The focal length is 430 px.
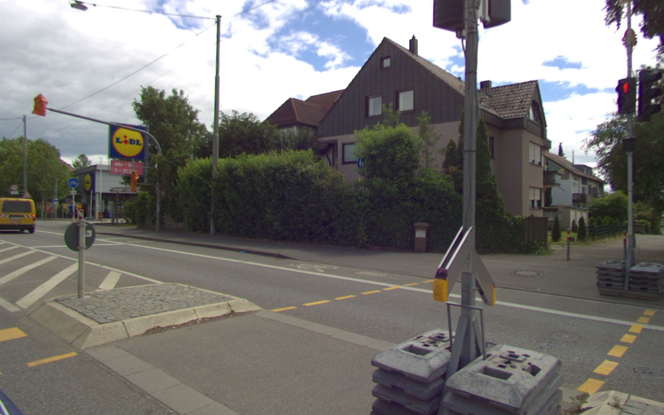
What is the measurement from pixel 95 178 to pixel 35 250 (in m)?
47.0

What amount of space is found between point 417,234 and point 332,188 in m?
3.32

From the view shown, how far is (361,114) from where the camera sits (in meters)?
27.1

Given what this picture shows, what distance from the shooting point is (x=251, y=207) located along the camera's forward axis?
1753cm

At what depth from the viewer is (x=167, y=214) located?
75.0 feet

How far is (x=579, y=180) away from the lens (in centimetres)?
5508

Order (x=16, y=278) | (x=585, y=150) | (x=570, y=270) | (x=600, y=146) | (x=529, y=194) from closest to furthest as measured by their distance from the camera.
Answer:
(x=16, y=278)
(x=570, y=270)
(x=600, y=146)
(x=585, y=150)
(x=529, y=194)

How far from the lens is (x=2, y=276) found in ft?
27.4

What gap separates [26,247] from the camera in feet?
46.5

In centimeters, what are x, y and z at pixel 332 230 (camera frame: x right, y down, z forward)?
(0, 81, 1551)

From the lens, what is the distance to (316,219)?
15.4 metres

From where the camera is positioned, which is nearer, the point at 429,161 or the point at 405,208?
the point at 405,208

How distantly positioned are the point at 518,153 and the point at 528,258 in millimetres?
13930

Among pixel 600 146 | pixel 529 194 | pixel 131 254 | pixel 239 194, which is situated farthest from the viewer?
pixel 529 194

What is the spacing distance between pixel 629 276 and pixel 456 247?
21.6ft

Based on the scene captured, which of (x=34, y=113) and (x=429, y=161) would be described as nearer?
(x=429, y=161)

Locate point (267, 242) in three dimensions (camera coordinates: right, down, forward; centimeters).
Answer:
(-247, 129, 1632)

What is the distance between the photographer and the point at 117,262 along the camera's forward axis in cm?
1068

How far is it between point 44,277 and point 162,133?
26.2m

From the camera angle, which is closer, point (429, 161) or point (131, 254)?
point (131, 254)

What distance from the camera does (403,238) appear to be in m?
14.0

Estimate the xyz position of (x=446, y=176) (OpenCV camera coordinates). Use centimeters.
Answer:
(391, -103, 1449)

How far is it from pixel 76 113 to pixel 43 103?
1.52 m
